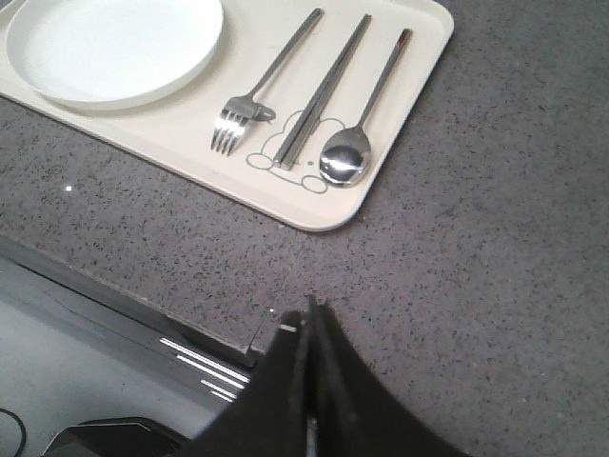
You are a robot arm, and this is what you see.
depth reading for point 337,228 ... 331 mm
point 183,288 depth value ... 309 mm
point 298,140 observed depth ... 367 mm
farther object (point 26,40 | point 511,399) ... point 26,40
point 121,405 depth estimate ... 1109 mm
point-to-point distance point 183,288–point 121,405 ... 956 mm
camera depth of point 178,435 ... 1045 mm
